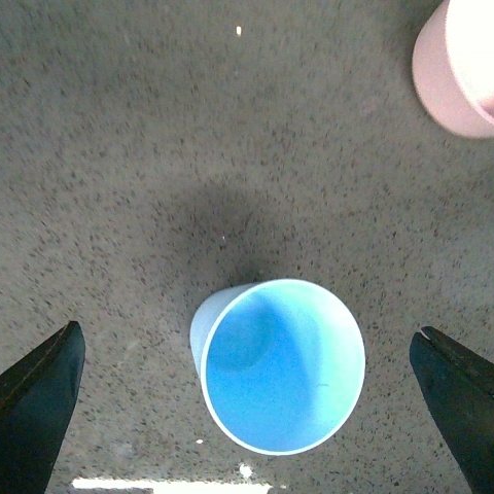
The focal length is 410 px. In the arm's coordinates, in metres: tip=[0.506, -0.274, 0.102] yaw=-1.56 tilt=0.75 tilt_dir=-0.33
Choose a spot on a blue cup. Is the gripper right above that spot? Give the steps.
Blue cup: pixel (277, 345)
Spot straight below the gripper: (144, 329)
Offset right in the picture ≈ 0.075 m
Offset up in the picture ≈ -0.008 m
Picture right, in the arm's axes = (cos(yaw), sin(yaw)) = (cos(-1.56), sin(-1.56)) = (0.011, -1.000)
Picture up, in the arm's axes = (-sin(yaw), cos(yaw)) = (1.000, 0.011)
Move = offset right × picture right + offset up × picture up = 0.075 × (0.011, -1.000) + (-0.008) × (1.000, 0.011) = (-0.007, -0.075) m
Goal = tip + move = (0.506, -0.274) + (-0.007, -0.075) = (0.499, -0.349) m
Length of the move = √((-0.007)² + (-0.075)²) = 0.075 m
Lined up (within 0.02 m)? 0.075 ≥ 0.02, so no
